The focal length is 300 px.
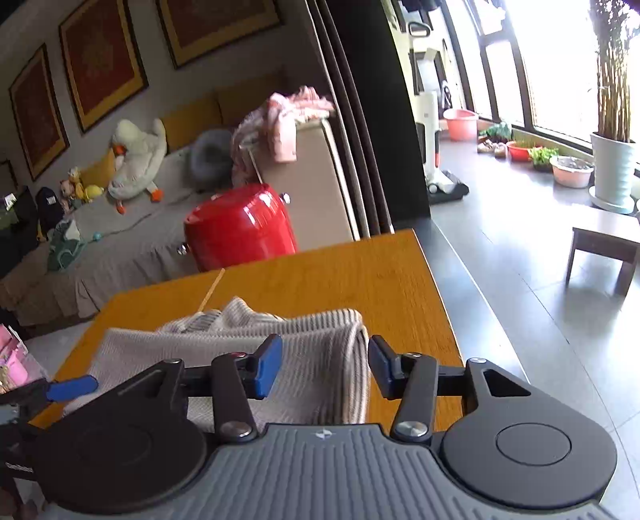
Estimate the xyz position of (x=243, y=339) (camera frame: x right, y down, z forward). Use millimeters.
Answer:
(-55, 47, 198)

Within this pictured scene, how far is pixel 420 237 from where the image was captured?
1.385m

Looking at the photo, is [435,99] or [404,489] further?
[435,99]

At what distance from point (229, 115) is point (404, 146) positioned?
37.91 inches

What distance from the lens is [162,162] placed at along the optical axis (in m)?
1.439

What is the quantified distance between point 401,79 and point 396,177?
478 millimetres

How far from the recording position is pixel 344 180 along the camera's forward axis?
3.248ft

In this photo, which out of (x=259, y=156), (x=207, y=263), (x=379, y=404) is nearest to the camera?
(x=379, y=404)

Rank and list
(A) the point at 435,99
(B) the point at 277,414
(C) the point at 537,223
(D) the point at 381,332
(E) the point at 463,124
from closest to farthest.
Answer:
(B) the point at 277,414, (D) the point at 381,332, (C) the point at 537,223, (A) the point at 435,99, (E) the point at 463,124

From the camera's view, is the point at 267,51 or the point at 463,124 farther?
the point at 463,124

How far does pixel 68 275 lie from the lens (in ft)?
3.824

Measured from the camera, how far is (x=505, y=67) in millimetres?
2058

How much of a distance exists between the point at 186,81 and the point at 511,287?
199.3 cm

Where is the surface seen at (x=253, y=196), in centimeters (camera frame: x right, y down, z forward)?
(-15.8, -17.1, 65.1)

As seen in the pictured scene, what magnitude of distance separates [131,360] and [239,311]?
12.5cm

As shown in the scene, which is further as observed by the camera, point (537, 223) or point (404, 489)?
point (537, 223)

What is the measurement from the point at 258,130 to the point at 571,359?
1185 millimetres

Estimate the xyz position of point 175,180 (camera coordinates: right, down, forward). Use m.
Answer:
(-0.822, -0.512, 1.467)

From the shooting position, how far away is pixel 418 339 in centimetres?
22.0

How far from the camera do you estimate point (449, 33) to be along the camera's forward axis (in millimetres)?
2712

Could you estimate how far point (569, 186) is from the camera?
4.623 feet

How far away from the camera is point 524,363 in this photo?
0.704m

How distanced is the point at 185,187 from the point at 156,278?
65.2 centimetres
